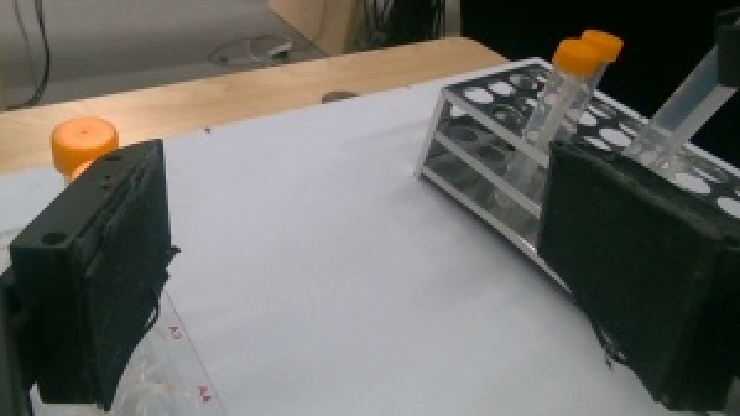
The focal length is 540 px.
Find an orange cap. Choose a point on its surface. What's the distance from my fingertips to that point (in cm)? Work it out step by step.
Where the fingertips would meet: pixel (346, 175), depth: about 11.2 cm
Orange cap: pixel (82, 134), depth: about 17.4 cm
Forward = object depth - fingertip depth = 17.4 - 11.2 = 6.2 cm
Right of the fingertips: about -8.0 cm
Down from the fingertips: about -1.2 cm
Distance = sqrt(forward^2 + right^2 + down^2) = sqrt(6.2^2 + (-8.0)^2 + (-1.2)^2) = 10.2 cm
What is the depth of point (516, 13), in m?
1.323
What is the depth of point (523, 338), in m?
0.286
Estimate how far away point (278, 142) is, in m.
0.397
